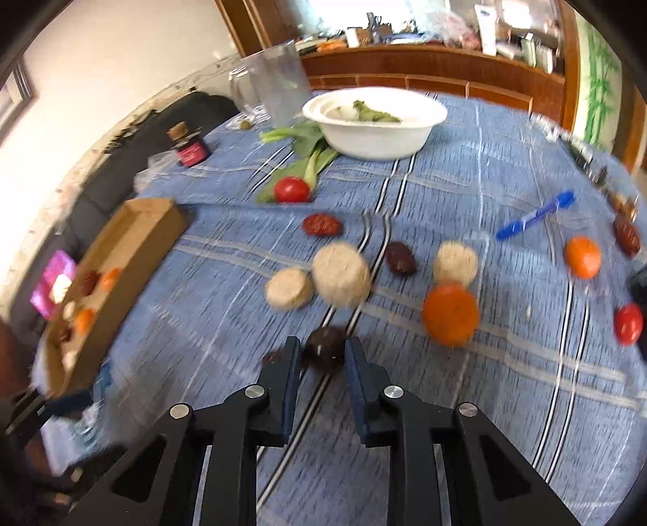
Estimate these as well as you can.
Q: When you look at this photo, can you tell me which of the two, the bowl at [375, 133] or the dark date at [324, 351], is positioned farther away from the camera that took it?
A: The bowl.
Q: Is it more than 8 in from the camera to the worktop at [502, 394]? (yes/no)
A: No.
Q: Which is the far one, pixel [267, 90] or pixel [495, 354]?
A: Pixel [267, 90].
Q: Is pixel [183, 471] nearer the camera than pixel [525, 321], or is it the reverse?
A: Pixel [183, 471].
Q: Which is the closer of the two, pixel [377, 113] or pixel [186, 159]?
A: Pixel [377, 113].
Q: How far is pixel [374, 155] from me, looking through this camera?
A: ~8.7 in.
